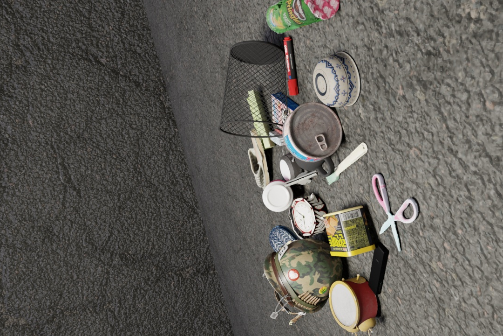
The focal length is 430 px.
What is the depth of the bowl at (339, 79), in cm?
89.6
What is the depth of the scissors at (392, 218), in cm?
86.9
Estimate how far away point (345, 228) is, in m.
0.968
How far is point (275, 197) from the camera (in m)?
1.245
